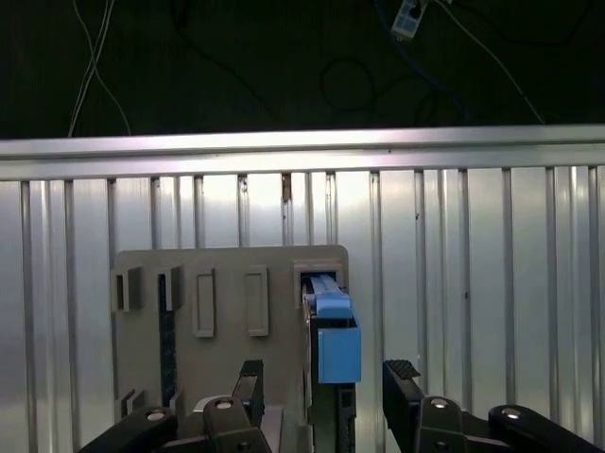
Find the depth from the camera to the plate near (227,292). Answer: roughly 33.0 cm
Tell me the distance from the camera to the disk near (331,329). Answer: roughly 18.0 cm
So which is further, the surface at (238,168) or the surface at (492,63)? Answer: the surface at (492,63)
